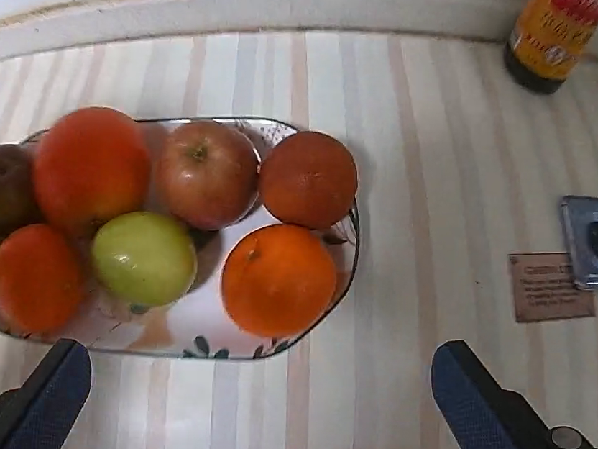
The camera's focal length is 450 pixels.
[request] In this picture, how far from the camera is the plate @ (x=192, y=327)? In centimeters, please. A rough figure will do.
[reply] 26
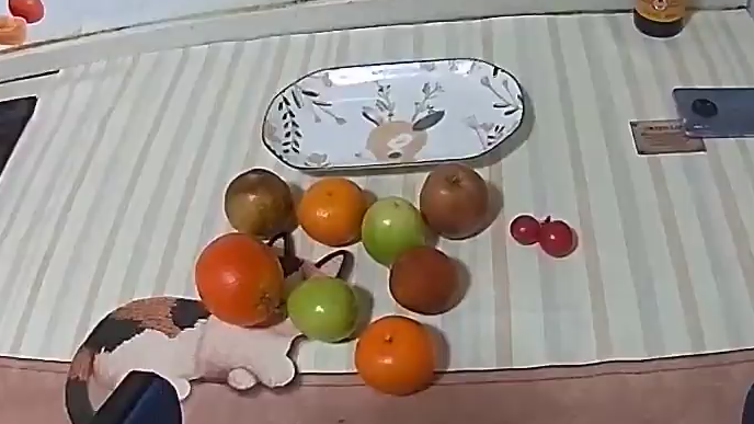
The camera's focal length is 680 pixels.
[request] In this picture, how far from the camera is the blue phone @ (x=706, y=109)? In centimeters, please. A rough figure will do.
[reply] 70
